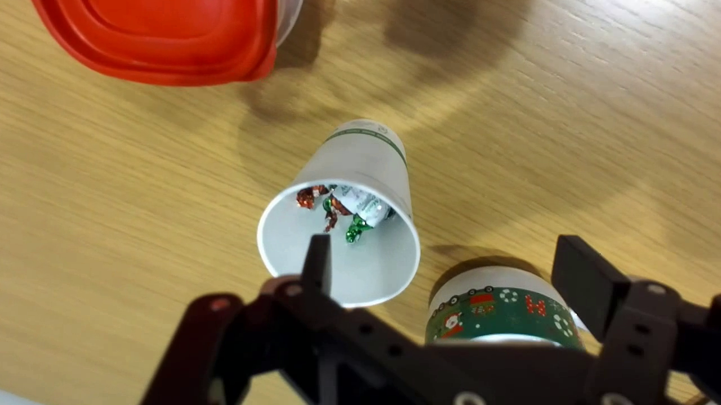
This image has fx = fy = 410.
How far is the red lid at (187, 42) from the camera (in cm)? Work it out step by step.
Physical size ≈ 10.0 cm
Edge pixels: (59, 42), (274, 42)
Apparent size = 274 − 59 = 215 px
Depth = focal length × physical size ÷ apparent size = 410 × 10.0 ÷ 215 = 19.1 cm
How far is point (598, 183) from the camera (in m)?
0.296
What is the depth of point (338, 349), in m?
0.089
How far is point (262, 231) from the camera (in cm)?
22.1
